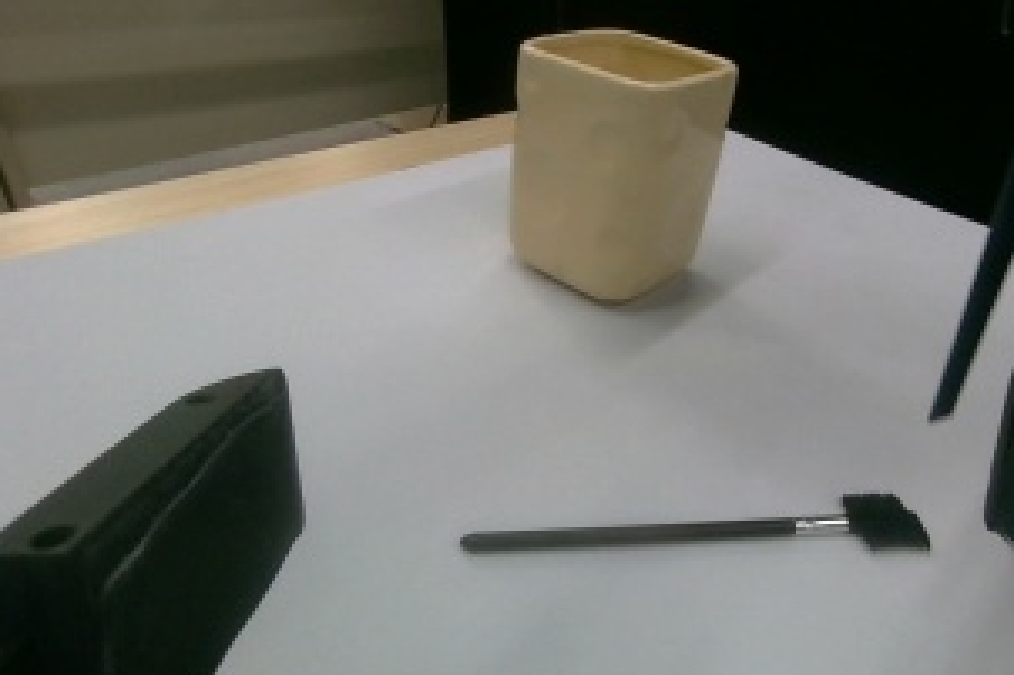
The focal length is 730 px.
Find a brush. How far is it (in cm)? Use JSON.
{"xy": [874, 518], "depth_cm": 25.8}
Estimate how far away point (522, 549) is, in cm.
23.5
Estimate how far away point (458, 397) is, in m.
0.292
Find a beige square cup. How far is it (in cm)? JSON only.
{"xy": [622, 92], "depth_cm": 29.8}
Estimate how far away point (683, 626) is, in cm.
21.8
